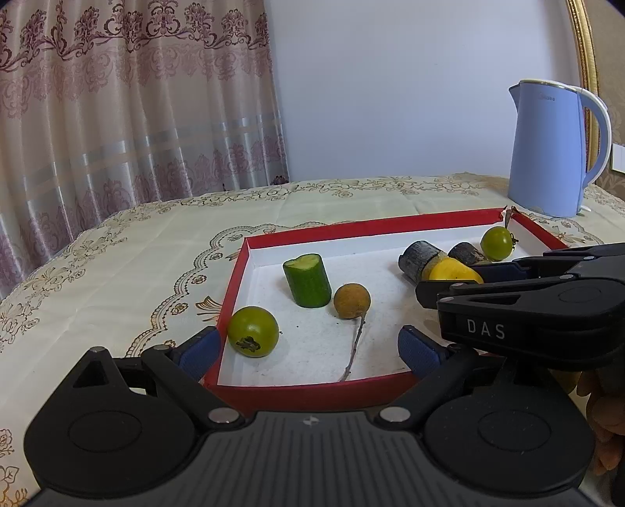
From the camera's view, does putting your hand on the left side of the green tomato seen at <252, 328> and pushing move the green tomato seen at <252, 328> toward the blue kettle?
Yes.
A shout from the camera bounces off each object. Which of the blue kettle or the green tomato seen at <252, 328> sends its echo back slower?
The blue kettle.
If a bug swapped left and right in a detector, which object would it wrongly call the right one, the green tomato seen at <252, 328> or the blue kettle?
The green tomato.
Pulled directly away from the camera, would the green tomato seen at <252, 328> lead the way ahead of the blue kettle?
No.
